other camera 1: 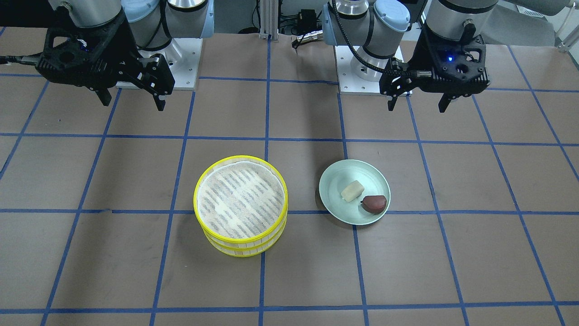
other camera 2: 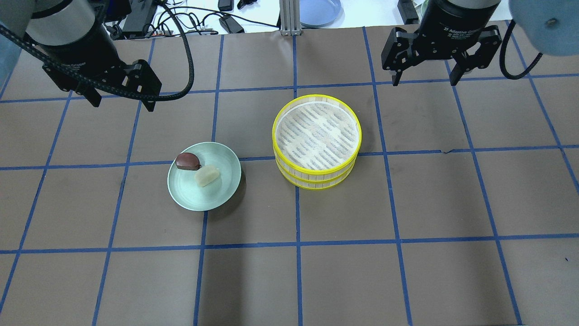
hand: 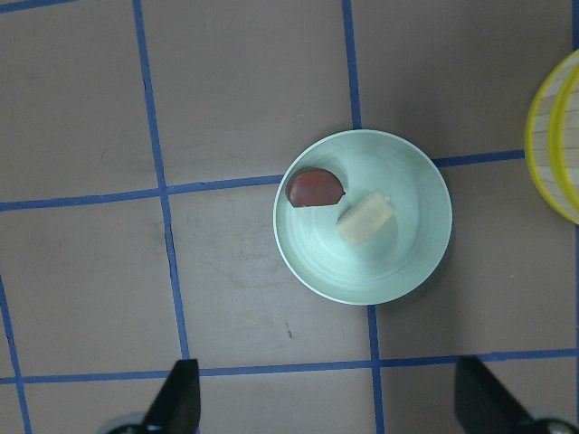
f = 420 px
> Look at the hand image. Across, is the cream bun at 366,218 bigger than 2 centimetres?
yep
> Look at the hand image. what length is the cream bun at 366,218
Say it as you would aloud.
seven centimetres
